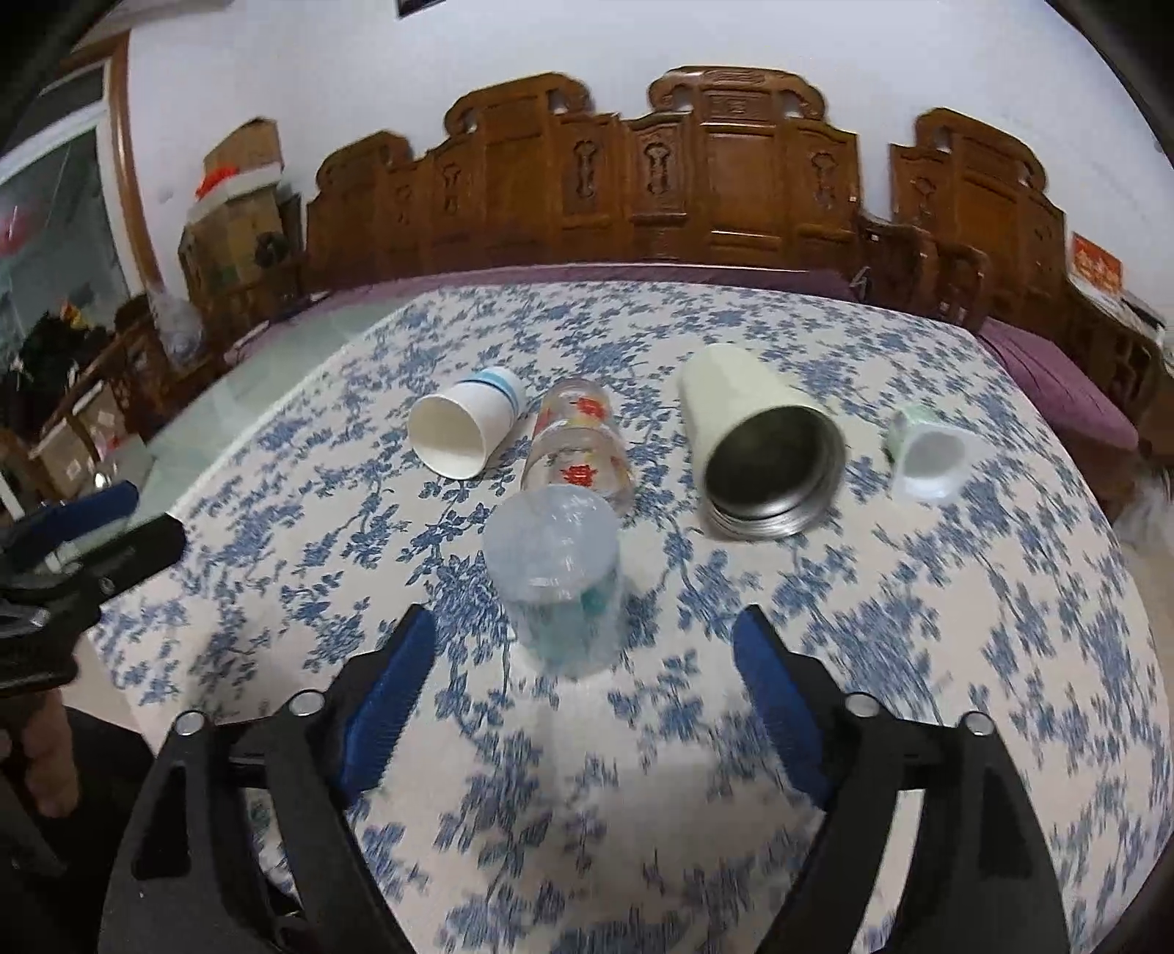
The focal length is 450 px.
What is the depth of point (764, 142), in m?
0.907
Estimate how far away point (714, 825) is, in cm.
14.7
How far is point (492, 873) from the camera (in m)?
0.138
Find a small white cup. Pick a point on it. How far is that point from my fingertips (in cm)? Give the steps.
Where the fingertips would meet: at (588, 619), depth ≈ 12.9 cm
Small white cup: at (458, 425), depth ≈ 31.2 cm
Ahead = object depth − fingertip depth = 31.2 − 12.9 = 18.3 cm
Right of the fingertips ≈ -9.1 cm
Down from the fingertips ≈ -8.6 cm
Straight-line distance = √(ahead² + right² + down²) = √(18.3² + (-9.1)² + (-8.6)²) = 22.2 cm
